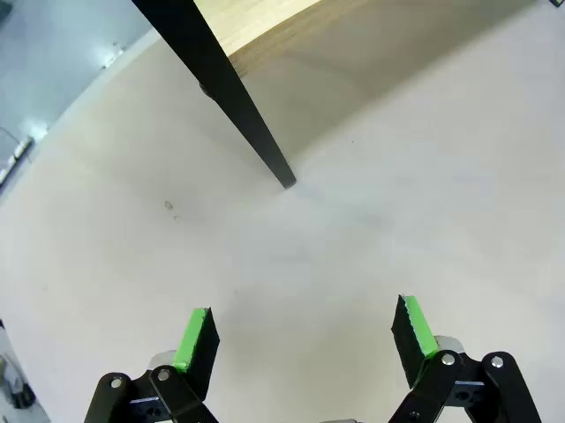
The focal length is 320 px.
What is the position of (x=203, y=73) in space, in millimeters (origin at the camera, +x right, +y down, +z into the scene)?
(-23, -42, 85)

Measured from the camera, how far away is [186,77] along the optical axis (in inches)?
10.44

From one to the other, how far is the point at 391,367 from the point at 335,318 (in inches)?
2.36

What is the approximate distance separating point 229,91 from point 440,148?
0.190m

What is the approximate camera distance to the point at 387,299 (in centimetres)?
22.1

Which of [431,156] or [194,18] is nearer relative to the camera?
[194,18]

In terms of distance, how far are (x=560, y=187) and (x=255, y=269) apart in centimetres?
27.4

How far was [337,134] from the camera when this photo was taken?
24.0 centimetres

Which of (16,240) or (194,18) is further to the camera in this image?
(16,240)

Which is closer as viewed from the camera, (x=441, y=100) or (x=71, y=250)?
(x=441, y=100)

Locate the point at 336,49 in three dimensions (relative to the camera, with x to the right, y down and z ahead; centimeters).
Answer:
(4.6, -14.4, 24.8)

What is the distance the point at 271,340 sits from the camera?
0.753ft

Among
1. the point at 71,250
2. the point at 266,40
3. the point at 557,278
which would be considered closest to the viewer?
the point at 266,40

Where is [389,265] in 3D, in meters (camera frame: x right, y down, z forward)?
(0.077, 0.036, 0.223)

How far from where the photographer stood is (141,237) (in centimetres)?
25.4

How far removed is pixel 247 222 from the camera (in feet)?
0.795

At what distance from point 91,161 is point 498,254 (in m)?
0.370

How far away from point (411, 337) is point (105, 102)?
327 millimetres

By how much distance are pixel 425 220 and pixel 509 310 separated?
10.6cm

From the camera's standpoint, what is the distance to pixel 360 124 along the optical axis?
238 millimetres

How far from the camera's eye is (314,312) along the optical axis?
0.228 metres

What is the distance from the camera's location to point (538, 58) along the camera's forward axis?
8.59 inches

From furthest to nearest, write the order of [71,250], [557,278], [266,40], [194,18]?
[71,250] → [557,278] → [266,40] → [194,18]
